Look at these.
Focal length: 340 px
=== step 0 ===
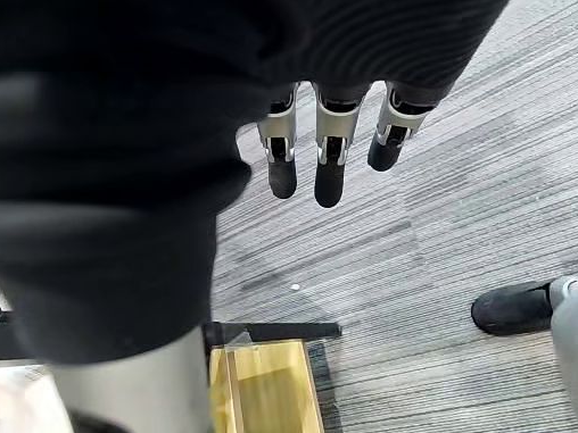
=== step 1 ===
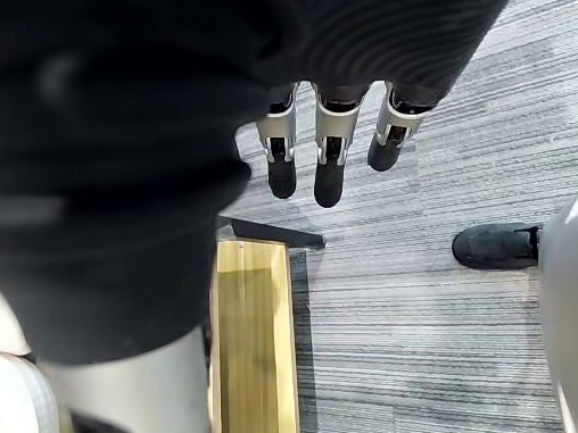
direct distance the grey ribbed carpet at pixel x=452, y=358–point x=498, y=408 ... 8.6 cm
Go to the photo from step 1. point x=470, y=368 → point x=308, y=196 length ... 38.7 cm
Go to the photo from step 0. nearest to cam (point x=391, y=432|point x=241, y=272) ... Point x=391, y=432
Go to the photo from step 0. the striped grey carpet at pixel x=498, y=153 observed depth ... 54.7 cm
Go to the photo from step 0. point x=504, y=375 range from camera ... 47.6 cm
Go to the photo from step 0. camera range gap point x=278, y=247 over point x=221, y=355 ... 30.6 cm
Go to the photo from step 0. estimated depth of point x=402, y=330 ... 56.0 cm
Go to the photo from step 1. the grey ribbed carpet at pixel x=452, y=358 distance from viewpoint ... 51.4 cm
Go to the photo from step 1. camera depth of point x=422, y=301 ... 54.1 cm
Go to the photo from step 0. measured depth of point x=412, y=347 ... 54.6 cm
